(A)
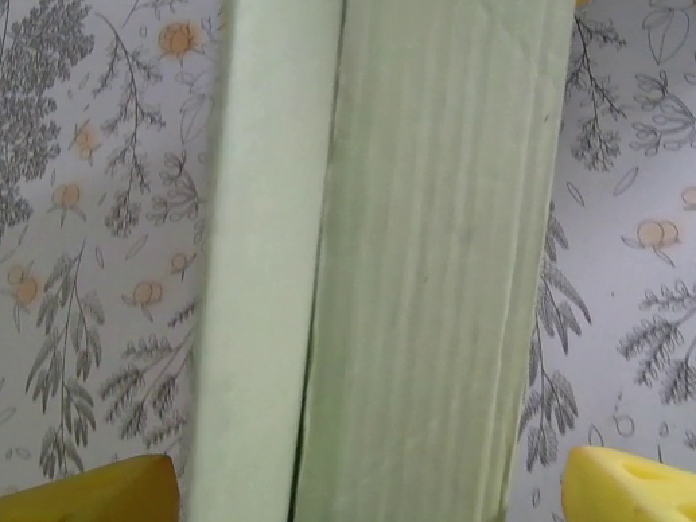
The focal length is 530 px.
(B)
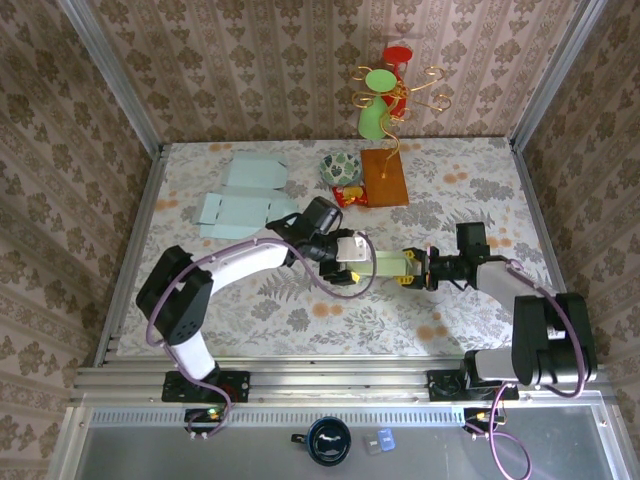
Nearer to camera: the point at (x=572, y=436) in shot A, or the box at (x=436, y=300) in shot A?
box at (x=436, y=300) in shot A

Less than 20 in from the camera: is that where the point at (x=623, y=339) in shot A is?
Yes

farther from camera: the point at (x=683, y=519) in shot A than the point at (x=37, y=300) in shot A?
No

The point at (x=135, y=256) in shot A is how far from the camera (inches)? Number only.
9.2

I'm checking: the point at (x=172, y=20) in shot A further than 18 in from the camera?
No

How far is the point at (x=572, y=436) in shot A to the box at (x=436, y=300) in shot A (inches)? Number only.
5.0

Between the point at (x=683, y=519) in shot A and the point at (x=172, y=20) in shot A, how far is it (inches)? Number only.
11.3

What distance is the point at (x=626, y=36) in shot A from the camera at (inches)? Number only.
8.3

